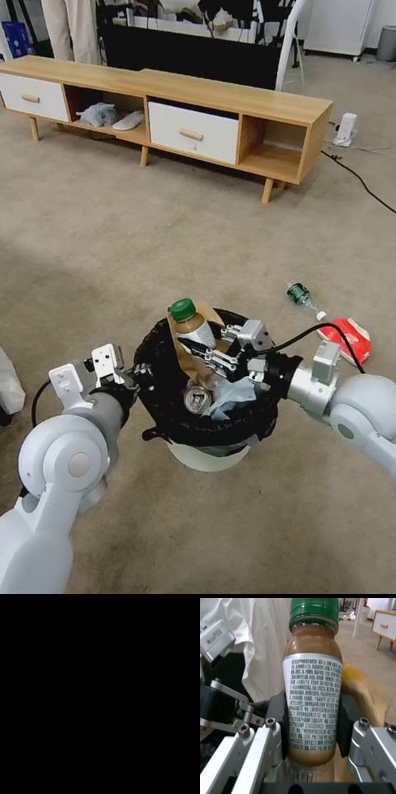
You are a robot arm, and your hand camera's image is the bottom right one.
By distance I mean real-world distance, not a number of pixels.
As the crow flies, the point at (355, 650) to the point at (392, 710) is forty-three inches.
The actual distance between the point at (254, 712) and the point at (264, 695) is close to fifteen inches.
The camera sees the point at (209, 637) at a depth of six inches.
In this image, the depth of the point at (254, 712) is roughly seven inches.
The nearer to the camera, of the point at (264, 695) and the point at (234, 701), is the point at (234, 701).
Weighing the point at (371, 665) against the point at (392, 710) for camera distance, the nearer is the point at (392, 710).
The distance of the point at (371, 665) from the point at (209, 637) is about sixty-two inches.
